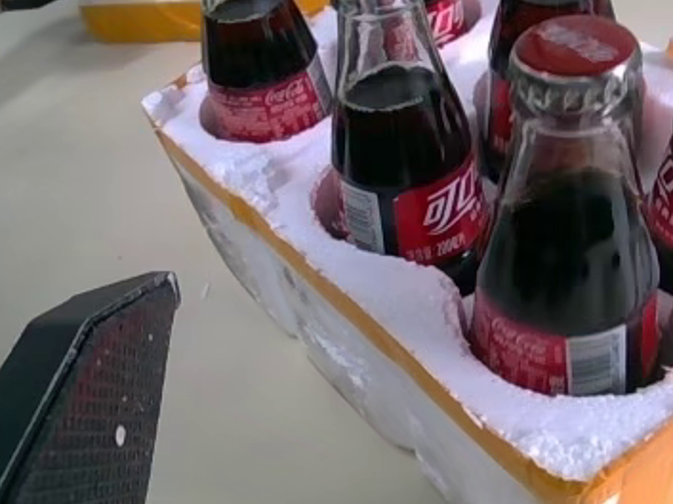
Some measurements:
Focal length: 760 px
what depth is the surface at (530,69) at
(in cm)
16.8 centimetres

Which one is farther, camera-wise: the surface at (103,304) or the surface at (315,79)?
the surface at (315,79)

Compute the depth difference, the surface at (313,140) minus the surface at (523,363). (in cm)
9.7 centimetres

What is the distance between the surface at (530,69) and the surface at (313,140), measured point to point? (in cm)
13.9 centimetres

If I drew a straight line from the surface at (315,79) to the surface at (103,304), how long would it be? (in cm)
23.8 centimetres

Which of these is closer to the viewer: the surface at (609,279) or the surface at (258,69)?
the surface at (609,279)

